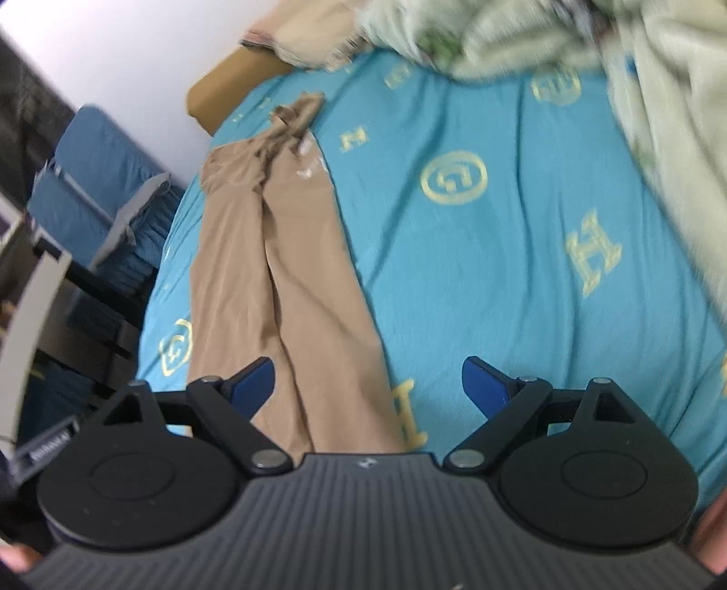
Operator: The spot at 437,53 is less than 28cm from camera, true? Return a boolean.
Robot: false
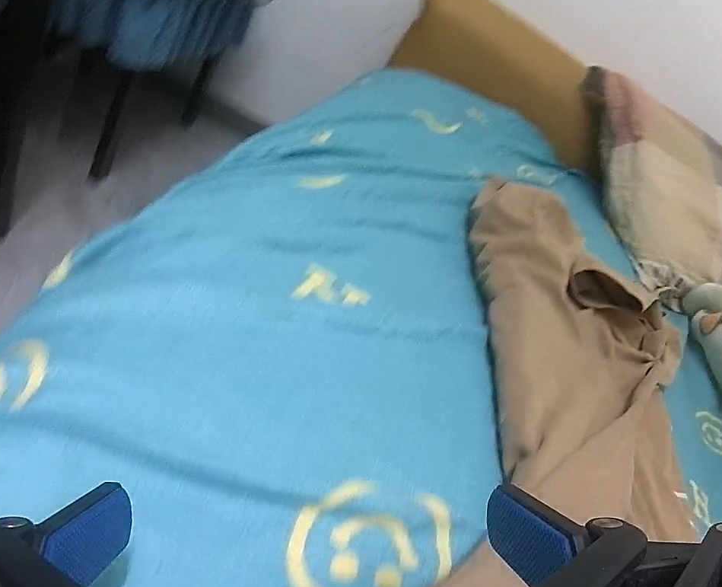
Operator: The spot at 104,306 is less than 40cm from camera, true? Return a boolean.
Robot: true
